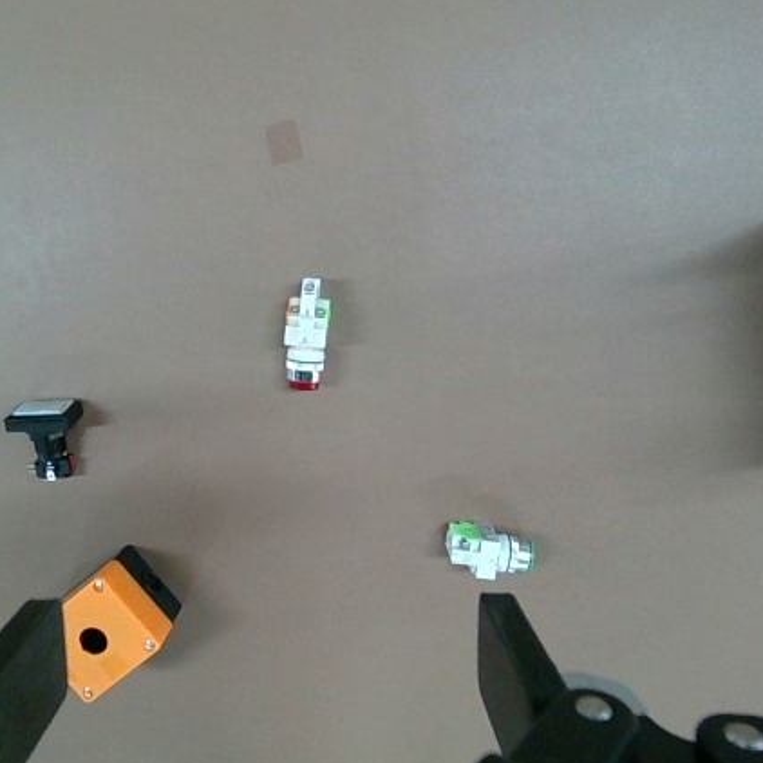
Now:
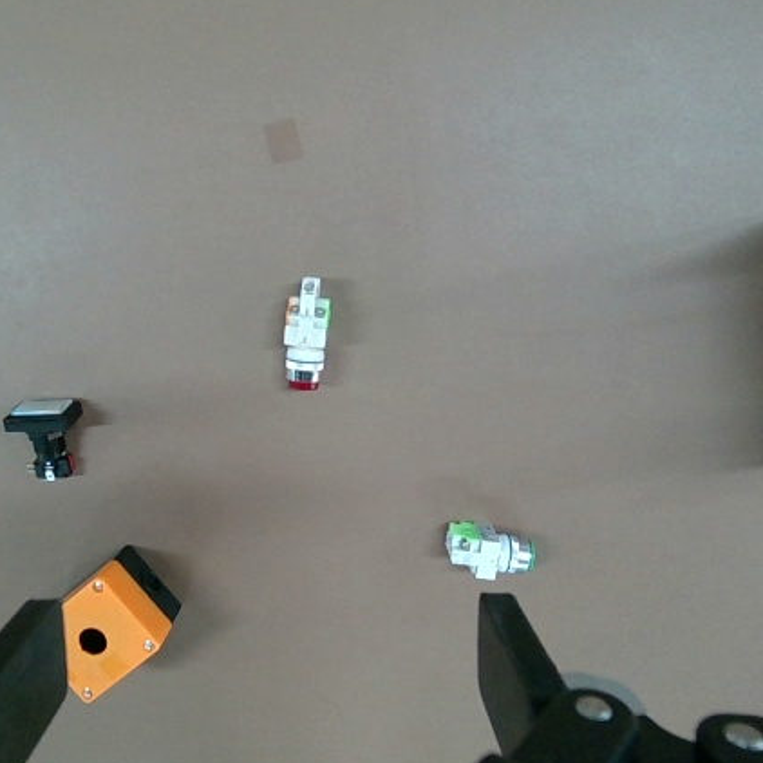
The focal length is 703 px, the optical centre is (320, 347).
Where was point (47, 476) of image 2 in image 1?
[48, 476]
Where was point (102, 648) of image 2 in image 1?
[102, 647]
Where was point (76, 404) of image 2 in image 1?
[77, 404]
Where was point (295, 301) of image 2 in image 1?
[295, 301]
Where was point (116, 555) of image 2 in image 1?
[117, 555]
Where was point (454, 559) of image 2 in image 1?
[454, 559]
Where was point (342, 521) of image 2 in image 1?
[342, 521]
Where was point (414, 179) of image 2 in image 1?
[414, 180]
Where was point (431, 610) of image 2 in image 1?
[431, 610]
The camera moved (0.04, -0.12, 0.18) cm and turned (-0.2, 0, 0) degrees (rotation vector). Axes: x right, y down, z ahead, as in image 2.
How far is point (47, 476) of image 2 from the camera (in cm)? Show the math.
In image 1: (48, 476)
Lens distortion: small
Corrected for the turn = (48, 476) rotated by (0.2, 0, 0) degrees = (48, 473)
Shift in y = 473 − 476 = -3 px, too small to triangulate
Depth ≈ 55.2 cm
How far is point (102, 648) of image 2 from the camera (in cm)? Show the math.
In image 1: (102, 647)
Lens distortion: small
Corrected for the turn = (102, 647) rotated by (0.2, 0, 0) degrees = (102, 644)
Shift in y = 644 − 648 = -4 px, too small to triangulate
Depth ≈ 52.3 cm
